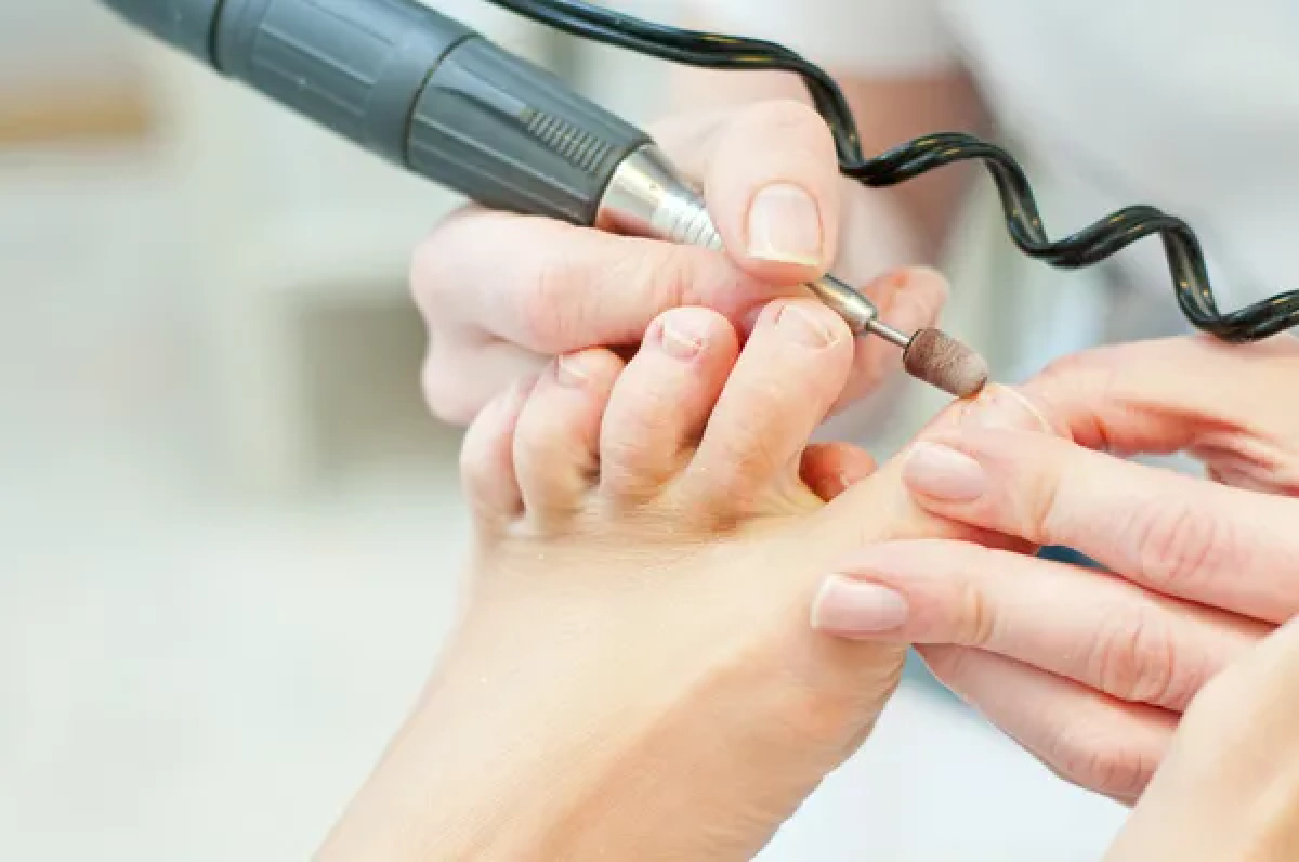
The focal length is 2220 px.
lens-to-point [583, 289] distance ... 0.334 m
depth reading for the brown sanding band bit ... 0.316 m
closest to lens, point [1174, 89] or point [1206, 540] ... point [1206, 540]
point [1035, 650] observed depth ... 0.314 m
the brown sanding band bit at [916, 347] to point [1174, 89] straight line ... 0.102 m
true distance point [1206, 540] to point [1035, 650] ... 0.028 m
